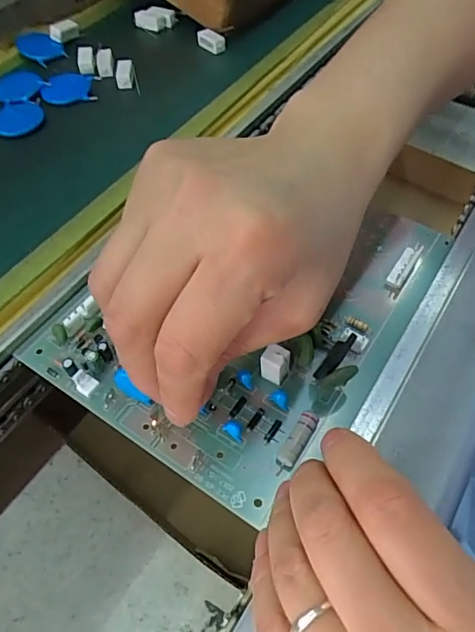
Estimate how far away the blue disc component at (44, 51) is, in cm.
37.0
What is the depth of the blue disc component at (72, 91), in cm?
34.4
